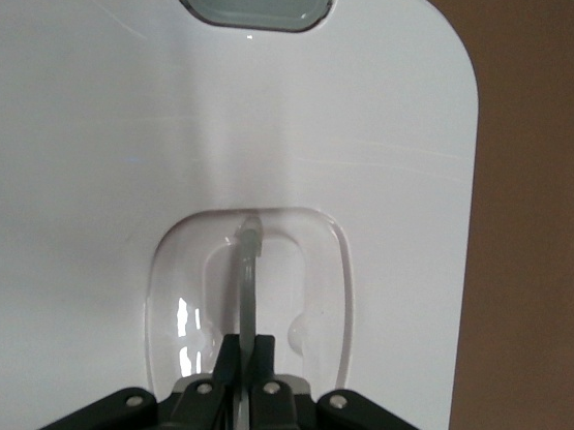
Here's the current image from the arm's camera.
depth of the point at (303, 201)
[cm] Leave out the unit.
20.5
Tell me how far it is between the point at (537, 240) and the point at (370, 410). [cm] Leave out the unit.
39.3
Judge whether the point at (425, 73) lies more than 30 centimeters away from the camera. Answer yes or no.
no
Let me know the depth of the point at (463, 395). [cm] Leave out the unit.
42.5
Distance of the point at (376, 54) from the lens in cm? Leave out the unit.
20.2
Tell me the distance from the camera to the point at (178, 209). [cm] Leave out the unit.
18.7
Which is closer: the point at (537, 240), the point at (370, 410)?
point at (370, 410)
